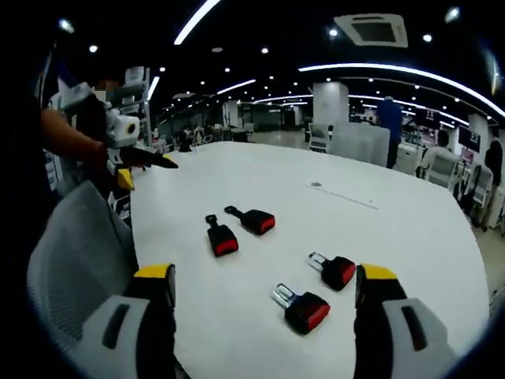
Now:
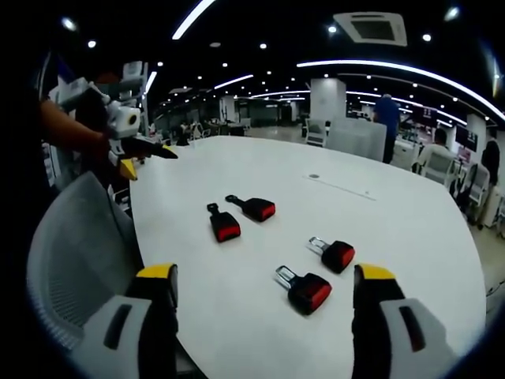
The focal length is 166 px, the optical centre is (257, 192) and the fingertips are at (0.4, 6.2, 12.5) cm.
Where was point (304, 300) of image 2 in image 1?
[301, 320]
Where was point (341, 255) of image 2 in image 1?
[341, 272]
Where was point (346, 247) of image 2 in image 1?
[347, 263]
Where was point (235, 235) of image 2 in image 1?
[233, 250]
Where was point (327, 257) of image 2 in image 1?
[327, 273]
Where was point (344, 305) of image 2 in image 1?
[343, 323]
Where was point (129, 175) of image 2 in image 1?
[126, 185]
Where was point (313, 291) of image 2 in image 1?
[310, 312]
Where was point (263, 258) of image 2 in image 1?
[261, 274]
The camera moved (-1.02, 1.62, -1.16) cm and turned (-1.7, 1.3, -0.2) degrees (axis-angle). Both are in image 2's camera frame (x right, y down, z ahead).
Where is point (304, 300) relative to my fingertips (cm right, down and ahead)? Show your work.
Same point in image 1: (301, 320)
Lens distortion: too large to triangulate
Depth ≈ 17.0 cm
Right of the camera ≈ 5.8 cm
Down from the camera ≈ 13.4 cm
Offset = (right, down, depth) − fingertips = (5.8, 13.4, 17.0) − (0.4, 6.2, 12.5) = (5.4, 7.2, 4.5) cm
Would closing now pinch that exact spot? no
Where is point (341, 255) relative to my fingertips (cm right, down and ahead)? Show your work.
Same point in image 1: (341, 272)
Lens distortion: too large to triangulate
Depth ≈ 22.4 cm
Right of the camera ≈ 13.1 cm
Down from the camera ≈ 9.8 cm
Offset = (right, down, depth) − fingertips = (13.1, 9.8, 22.4) − (0.4, 6.2, 12.5) = (12.7, 3.6, 9.9) cm
Would closing now pinch that exact spot? no
